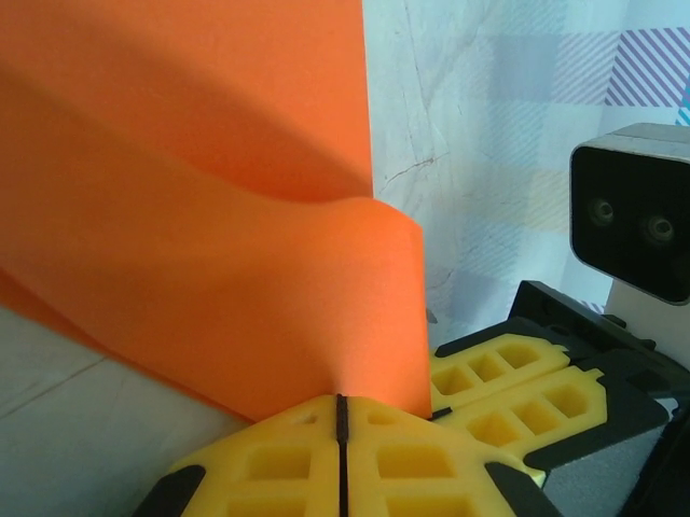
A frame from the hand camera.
The spot at pixel (628, 470) is how far from the camera?
=> About 0.105 meters.
What's the range from the camera to the spot at pixel (330, 283)?
=> About 0.077 meters.
Depth reading at the sheet at (216, 215)?
=> About 0.059 meters.
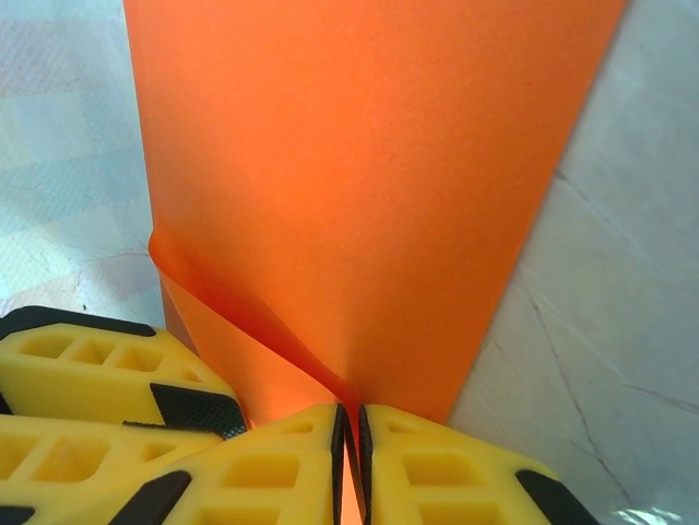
The paper at (360, 164) is how far from the camera?
=> About 0.072 meters.
What's the range from the camera to the spot at pixel (26, 39)?
=> About 0.128 meters.
Depth reading at the spot at pixel (329, 27)?
=> About 0.066 meters.
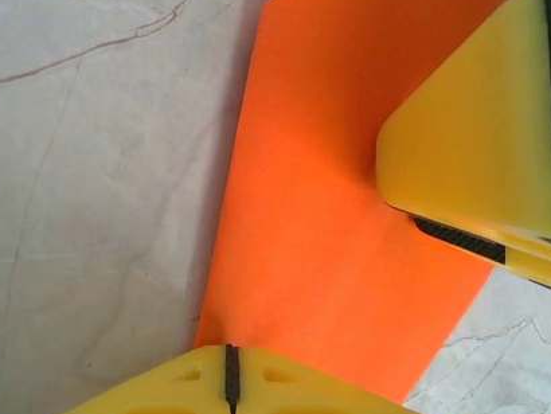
The paper at (331, 231) is how far from the camera?
=> About 0.110 meters.
What's the range from the camera to the spot at pixel (38, 293)?
=> About 0.073 meters.
Depth reading at the spot at pixel (342, 187)?
=> About 0.110 meters.
